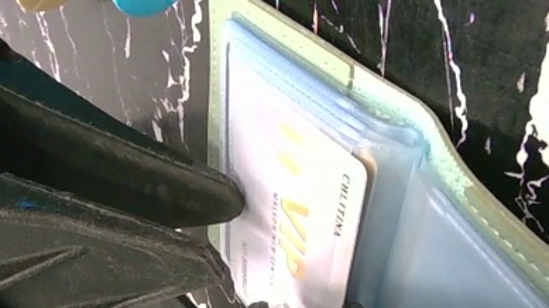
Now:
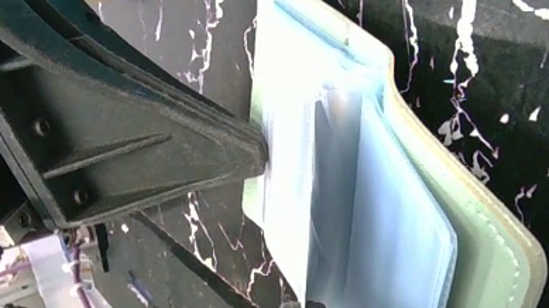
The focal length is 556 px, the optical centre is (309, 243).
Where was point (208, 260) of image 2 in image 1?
[202, 305]
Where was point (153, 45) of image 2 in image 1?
[123, 63]
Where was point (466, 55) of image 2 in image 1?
[542, 145]
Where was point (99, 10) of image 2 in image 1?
[59, 15]
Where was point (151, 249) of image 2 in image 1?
hidden
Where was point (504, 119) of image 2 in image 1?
out of view
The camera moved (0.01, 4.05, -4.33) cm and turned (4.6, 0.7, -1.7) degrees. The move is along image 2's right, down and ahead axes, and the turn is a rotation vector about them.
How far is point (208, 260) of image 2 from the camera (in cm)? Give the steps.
Match in image 1: (202, 305)
Lens distortion: small
Without the rotation = (202, 305) rotated by (-4.6, -0.7, 1.7) degrees = (191, 348)
Parallax in y = 348 - 260 = 88 px
Pixels from centre = 348 - 243 = 105 px
Depth = (focal length * move down - pixels from centre * move ahead) / parallax = (556 * 4.05 - 105 * (-4.33)) / 88 = (2251.8 - (-454.65)) / 88 = 2706.45 / 88 = 30.8 cm
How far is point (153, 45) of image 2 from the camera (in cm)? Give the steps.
Match in image 1: (123, 63)
Lens distortion: small
Without the rotation = (123, 63) rotated by (-4.6, -0.7, 1.7) degrees = (124, 105)
Parallax in y = 105 - 45 = 60 px
Pixels from centre = 105 - 243 = -138 px
Depth = (focal length * move down - pixels from centre * move ahead) / parallax = (556 * 4.05 - (-138) * (-4.33)) / 60 = (2251.8 - 597.54) / 60 = 1654.26 / 60 = 27.6 cm
